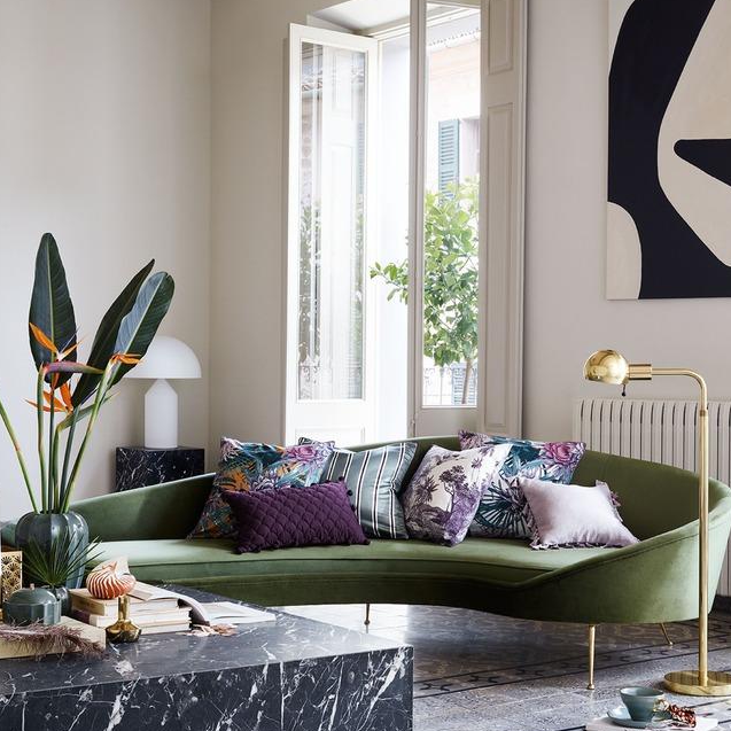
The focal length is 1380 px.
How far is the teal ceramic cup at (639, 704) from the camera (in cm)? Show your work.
Endpoints: (621, 700), (665, 700)
Physical size ≈ 11.7 cm
Apparent size = 665 - 621 = 44 px
Distance = focal length * physical size / apparent size = 1380 * 11.7 / 44 = 367.0 cm
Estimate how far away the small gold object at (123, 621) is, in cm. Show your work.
Endpoints: (123, 594), (123, 644)
Physical size ≈ 11.9 cm
Apparent size = 644 - 594 = 50 px
Distance = focal length * physical size / apparent size = 1380 * 11.9 / 50 = 328.4 cm
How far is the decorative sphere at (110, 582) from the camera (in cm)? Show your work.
Endpoints: (85, 579), (135, 579)
Physical size ≈ 12.3 cm
Apparent size = 135 - 85 = 50 px
Distance = focal length * physical size / apparent size = 1380 * 12.3 / 50 = 339.5 cm
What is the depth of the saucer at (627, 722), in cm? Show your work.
Endpoints: (608, 710), (662, 726)
Physical size ≈ 15.3 cm
Apparent size = sqrt((662 - 608)^2 + (726 - 710)^2) = 56 px
Distance = focal length * physical size / apparent size = 1380 * 15.3 / 56 = 377.0 cm
